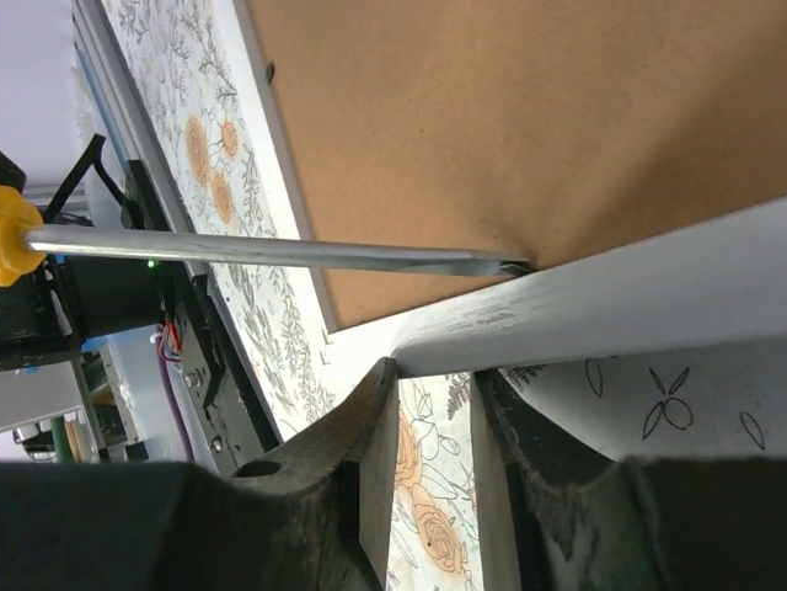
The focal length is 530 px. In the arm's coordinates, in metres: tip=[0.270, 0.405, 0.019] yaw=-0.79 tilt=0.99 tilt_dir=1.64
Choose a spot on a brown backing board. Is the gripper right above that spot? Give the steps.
Brown backing board: at (544, 129)
Spot straight below the gripper: (436, 366)
Offset right in the image ≈ 0.026 m
Offset up in the image ≈ 0.063 m
Image right, in the arm's axes = (cos(yaw), sin(yaw)) = (cos(-0.79), sin(-0.79)) = (0.704, -0.710)
Image up, in the arm's axes = (-sin(yaw), cos(yaw)) = (0.710, 0.704)
Move = offset right × image right + offset up × image up = 0.026 × (0.704, -0.710) + 0.063 × (0.710, 0.704) = (0.063, 0.026) m
Target = tip + move = (0.270, 0.405) + (0.063, 0.026) = (0.333, 0.431) m
Length of the move = √(0.063² + 0.026²) = 0.068 m
Lined up (within 0.02 m)? 0.068 ≥ 0.02, so no
